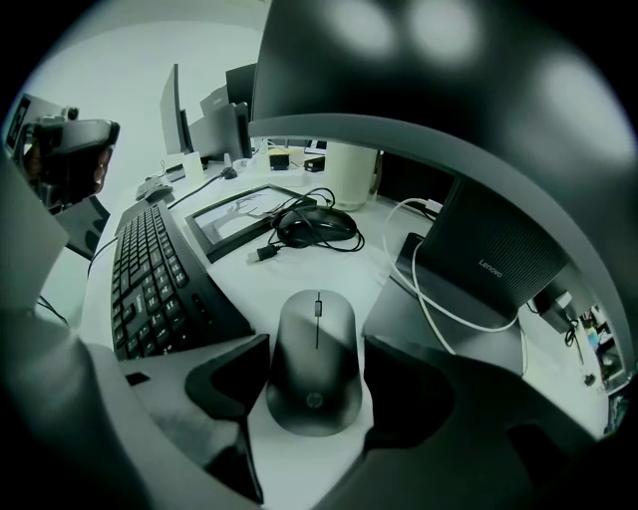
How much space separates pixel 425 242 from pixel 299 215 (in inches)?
6.30

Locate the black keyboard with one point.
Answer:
[155,274]

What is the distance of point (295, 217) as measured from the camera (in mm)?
186

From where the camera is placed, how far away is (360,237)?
20.4cm

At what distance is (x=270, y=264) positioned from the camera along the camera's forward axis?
16.9 cm

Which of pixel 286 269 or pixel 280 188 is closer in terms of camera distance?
pixel 286 269

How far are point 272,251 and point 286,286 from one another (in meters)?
0.05

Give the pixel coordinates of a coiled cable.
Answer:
[360,242]

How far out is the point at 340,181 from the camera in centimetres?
22.7

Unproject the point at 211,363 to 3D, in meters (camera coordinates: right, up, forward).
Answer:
(-0.040, -0.039, 0.042)

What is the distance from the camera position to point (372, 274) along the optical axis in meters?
0.16

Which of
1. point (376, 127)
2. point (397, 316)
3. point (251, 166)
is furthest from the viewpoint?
point (251, 166)

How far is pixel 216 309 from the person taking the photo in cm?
10.5

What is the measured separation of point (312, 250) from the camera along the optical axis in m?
0.19

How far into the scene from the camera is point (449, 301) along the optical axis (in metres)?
0.13

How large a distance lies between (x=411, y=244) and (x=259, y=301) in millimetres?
204

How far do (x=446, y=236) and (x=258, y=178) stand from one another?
1.265 ft

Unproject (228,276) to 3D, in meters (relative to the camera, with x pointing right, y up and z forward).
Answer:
(-0.101, -0.020, 0.153)

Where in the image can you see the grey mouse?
(317,340)

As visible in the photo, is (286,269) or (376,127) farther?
(286,269)
